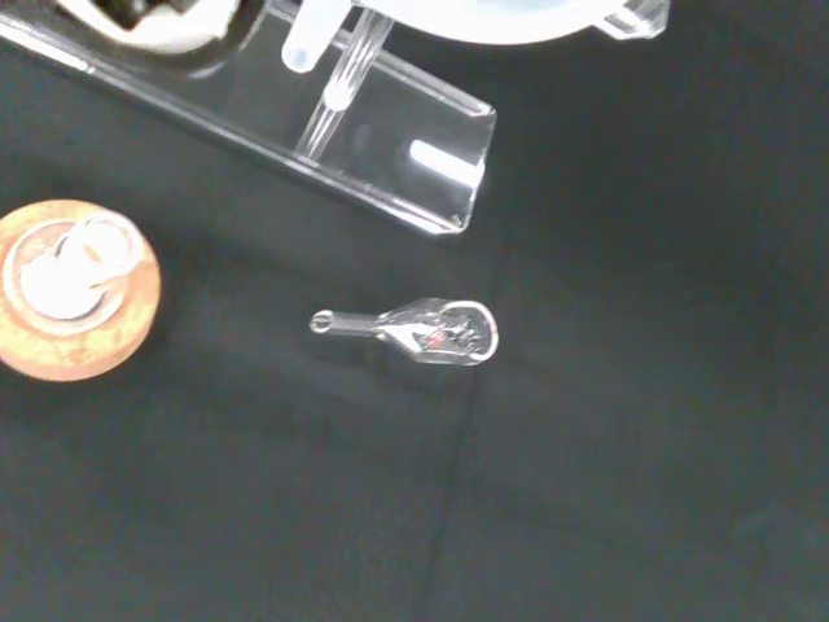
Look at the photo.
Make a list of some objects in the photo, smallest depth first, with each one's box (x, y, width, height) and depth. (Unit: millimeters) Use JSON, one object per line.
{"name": "round wooden lid", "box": [0, 200, 161, 181], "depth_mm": 351}
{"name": "clear acrylic stand", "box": [0, 0, 496, 236], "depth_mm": 482}

